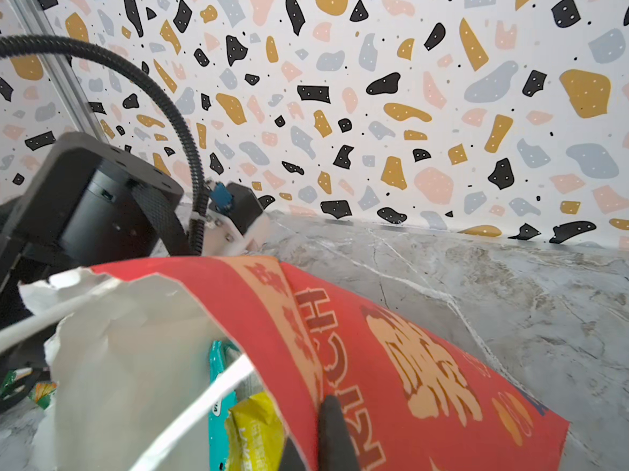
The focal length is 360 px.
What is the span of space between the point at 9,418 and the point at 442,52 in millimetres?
662

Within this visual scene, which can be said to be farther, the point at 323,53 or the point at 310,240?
the point at 310,240

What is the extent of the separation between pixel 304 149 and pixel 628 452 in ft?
1.647

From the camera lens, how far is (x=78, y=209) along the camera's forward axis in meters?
0.188

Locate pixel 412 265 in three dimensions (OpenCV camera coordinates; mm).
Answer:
(137, 38, 499)

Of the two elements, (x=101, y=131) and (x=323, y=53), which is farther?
(x=101, y=131)

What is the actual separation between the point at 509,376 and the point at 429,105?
319mm

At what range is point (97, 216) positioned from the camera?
18.9 cm

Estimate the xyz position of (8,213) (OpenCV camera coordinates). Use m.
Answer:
(-0.174, -0.013, 0.206)

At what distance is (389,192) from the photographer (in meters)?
0.579

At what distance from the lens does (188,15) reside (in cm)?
54.0

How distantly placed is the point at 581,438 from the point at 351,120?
0.427 m

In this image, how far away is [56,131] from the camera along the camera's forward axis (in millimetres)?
717

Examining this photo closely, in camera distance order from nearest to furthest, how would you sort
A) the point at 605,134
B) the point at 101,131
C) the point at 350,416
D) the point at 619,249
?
the point at 350,416
the point at 605,134
the point at 619,249
the point at 101,131

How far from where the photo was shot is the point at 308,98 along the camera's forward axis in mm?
541

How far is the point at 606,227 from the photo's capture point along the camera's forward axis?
47.0 centimetres

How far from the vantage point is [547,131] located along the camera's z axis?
43.6 cm

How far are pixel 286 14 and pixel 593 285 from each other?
0.505 meters

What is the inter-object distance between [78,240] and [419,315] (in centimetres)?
35.9

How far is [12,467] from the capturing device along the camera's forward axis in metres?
0.391

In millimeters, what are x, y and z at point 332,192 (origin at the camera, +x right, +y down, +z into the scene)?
(33, -71, 625)

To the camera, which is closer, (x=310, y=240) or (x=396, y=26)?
(x=396, y=26)

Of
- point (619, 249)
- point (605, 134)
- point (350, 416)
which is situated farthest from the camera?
point (619, 249)
